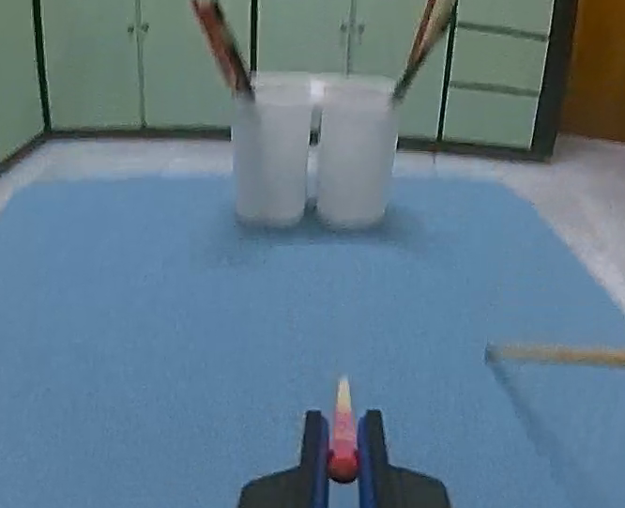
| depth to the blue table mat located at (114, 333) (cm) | 38.5 |
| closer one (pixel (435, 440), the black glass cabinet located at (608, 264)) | black glass cabinet not found |
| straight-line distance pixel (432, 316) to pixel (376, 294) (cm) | 4.7 |
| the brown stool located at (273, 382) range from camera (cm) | can't see any brown stool |
